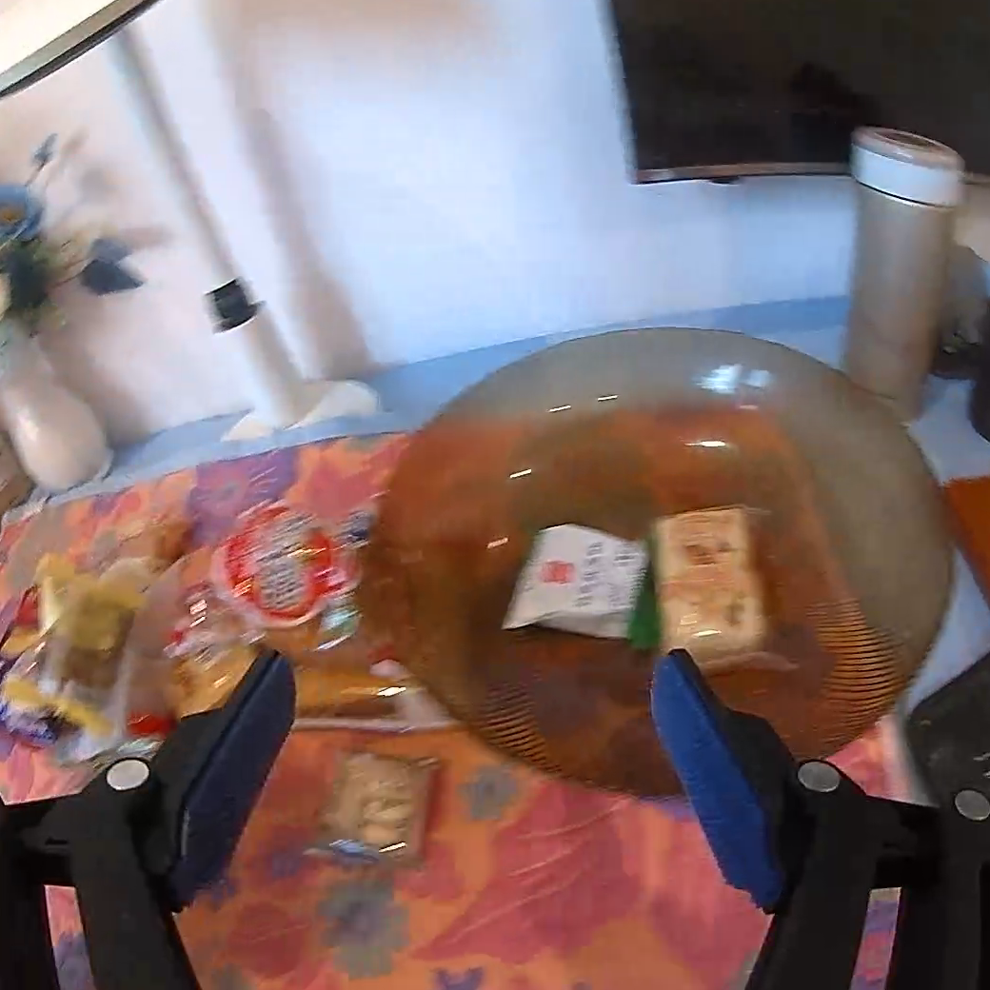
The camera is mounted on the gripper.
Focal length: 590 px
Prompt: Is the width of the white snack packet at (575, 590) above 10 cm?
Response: no

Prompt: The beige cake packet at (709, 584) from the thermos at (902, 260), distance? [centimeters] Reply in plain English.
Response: The vector from the beige cake packet at (709, 584) to the thermos at (902, 260) has a length of 23.9 cm.

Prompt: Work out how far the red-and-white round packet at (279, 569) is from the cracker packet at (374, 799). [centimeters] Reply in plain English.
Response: The distance from the red-and-white round packet at (279, 569) to the cracker packet at (374, 799) is 12.0 cm.

